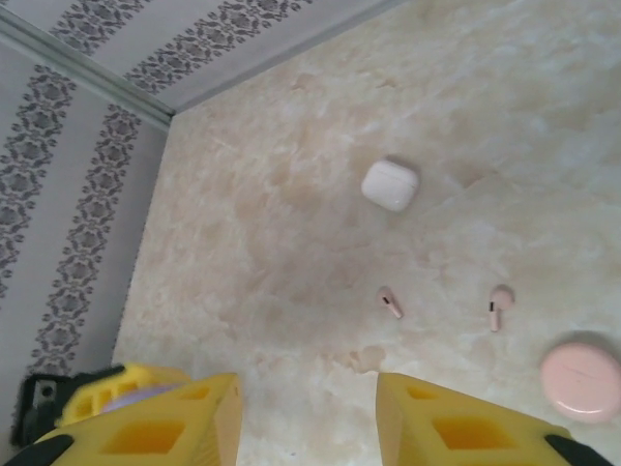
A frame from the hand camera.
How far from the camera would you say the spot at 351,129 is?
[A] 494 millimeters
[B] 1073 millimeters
[A] 494 millimeters
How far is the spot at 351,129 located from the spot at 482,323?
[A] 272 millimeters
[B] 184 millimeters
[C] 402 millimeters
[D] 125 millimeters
[A] 272 millimeters
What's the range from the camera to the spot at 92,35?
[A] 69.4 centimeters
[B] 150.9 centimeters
[A] 69.4 centimeters
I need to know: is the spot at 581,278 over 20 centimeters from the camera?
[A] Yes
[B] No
[A] Yes
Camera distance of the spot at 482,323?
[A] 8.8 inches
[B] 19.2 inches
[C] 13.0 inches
[C] 13.0 inches
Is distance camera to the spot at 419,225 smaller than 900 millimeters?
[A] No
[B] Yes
[B] Yes
